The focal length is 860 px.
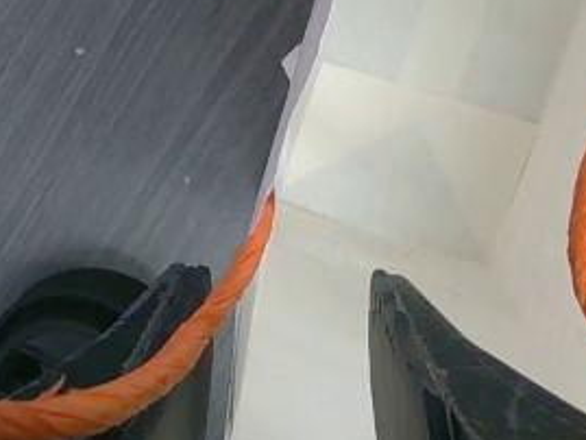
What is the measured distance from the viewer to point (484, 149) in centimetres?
39.3

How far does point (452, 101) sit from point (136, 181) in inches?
5.80

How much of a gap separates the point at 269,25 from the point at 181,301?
26.3 cm

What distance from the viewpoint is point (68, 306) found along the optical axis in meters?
0.369

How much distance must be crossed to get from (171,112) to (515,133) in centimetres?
15.7

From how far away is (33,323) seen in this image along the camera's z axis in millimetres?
365

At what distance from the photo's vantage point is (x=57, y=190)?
1.269 ft

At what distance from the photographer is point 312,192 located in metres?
0.393

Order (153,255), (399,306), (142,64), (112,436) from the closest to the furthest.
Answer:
(112,436) < (399,306) < (142,64) < (153,255)

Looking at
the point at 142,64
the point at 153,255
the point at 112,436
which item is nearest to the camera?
the point at 112,436

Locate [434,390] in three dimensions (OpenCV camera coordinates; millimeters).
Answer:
(15, 18, 91)

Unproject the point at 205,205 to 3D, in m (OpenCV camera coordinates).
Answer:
(-0.040, -0.007, 0.391)

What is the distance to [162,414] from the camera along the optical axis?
9.5 centimetres

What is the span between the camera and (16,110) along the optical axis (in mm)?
376

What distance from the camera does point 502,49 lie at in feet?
1.245

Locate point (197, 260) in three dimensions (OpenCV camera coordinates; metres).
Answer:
(-0.044, 0.018, 0.398)

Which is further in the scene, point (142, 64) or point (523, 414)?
point (142, 64)

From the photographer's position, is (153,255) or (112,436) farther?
(153,255)

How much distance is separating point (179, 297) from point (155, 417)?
0.036 m

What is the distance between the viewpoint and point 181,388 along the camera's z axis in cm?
10.9

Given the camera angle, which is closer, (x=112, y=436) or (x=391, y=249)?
(x=112, y=436)

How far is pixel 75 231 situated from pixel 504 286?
7.83 inches

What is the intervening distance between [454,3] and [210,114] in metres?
0.118
